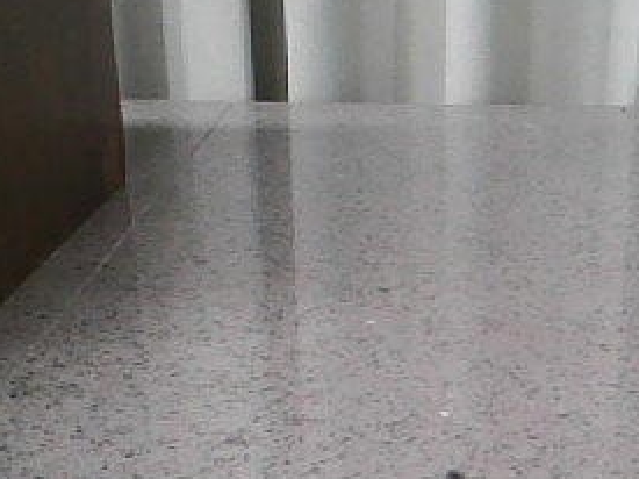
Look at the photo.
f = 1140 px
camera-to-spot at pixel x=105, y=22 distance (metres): 0.581
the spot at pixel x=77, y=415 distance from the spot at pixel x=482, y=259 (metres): 0.200
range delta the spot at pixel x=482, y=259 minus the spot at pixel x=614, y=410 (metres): 0.135
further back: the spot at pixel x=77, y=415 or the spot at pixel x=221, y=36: spot at pixel x=221, y=36
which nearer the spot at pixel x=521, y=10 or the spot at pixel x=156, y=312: spot at pixel x=156, y=312
